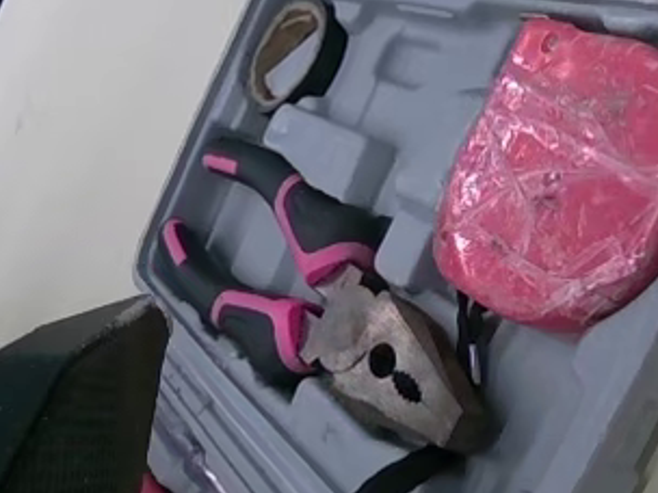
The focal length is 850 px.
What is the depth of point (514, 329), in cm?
17.5
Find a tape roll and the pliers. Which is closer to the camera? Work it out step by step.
Tape roll: pixel (299, 52), depth ≈ 26.8 cm
Pliers: pixel (386, 360), depth ≈ 19.4 cm
Comparison: 19.4 < 26.8
Closer: pliers
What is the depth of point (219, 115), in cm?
28.6
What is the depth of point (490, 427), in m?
0.171
